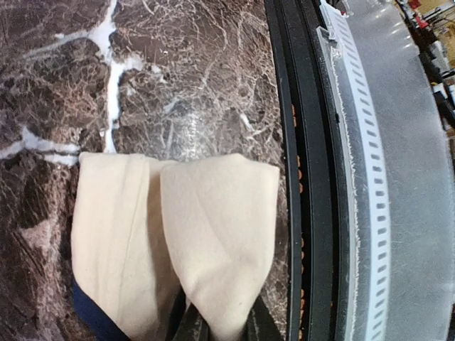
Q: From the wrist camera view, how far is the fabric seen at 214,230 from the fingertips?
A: The fabric seen at 214,230 is 3.6 centimetres away.
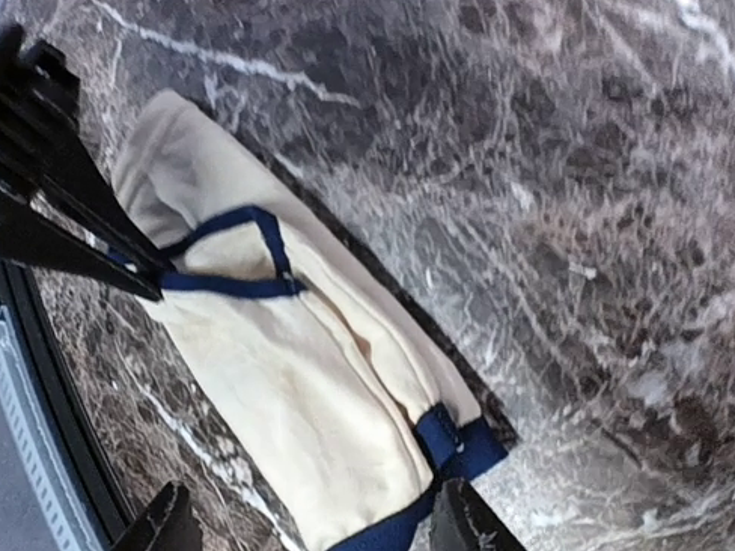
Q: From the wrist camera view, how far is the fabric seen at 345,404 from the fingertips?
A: The fabric seen at 345,404 is 6.7 centimetres away.
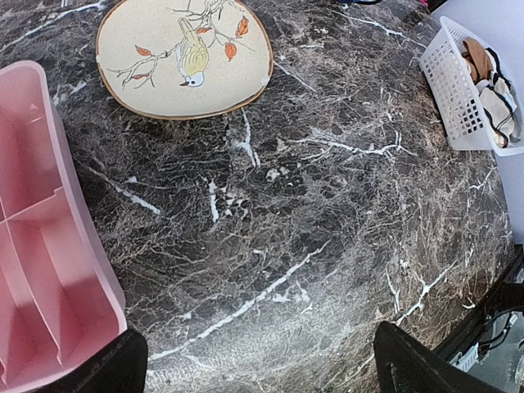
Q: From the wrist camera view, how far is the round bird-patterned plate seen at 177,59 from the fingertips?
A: The round bird-patterned plate seen at 177,59 is 28.7 centimetres away.
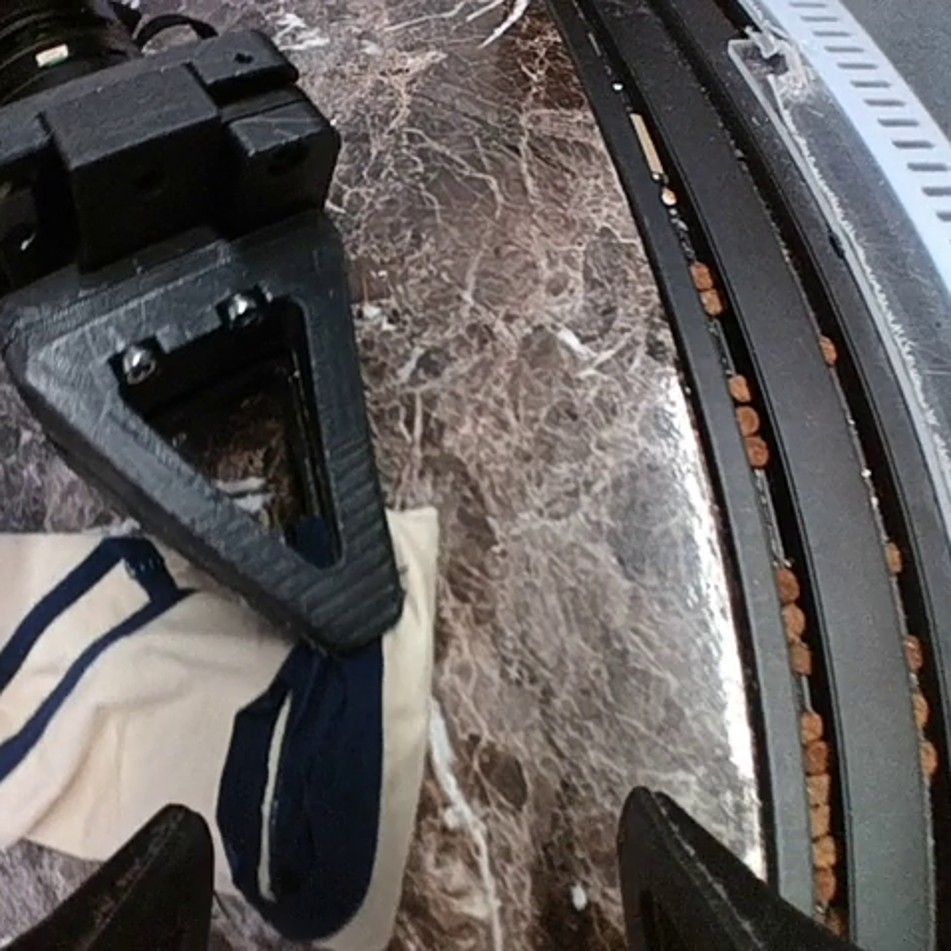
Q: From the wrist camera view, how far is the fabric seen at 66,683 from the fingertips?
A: The fabric seen at 66,683 is 10.4 centimetres away.
